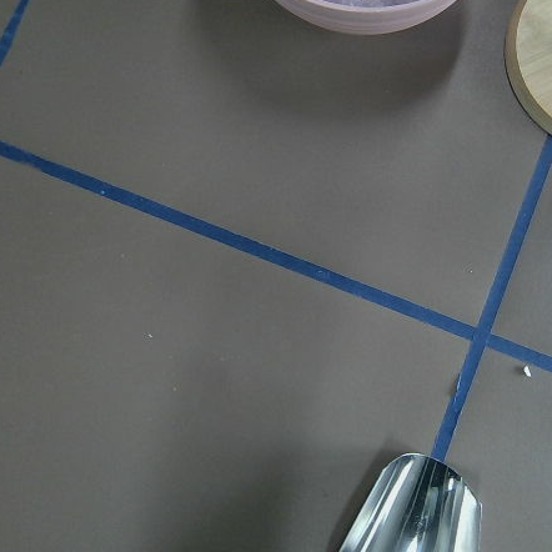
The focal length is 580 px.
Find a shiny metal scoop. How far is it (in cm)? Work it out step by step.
Location: (421, 507)
Edge pixels: (365, 502), (478, 502)
Apparent size = 478 − 365 = 113 px
Actual size ≈ 7.6 cm
Depth = focal length × actual size ÷ apparent size = 580 × 7.6 ÷ 113 = 39.0 cm
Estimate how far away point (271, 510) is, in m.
0.387
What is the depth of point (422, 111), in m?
0.426
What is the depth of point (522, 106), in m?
0.428
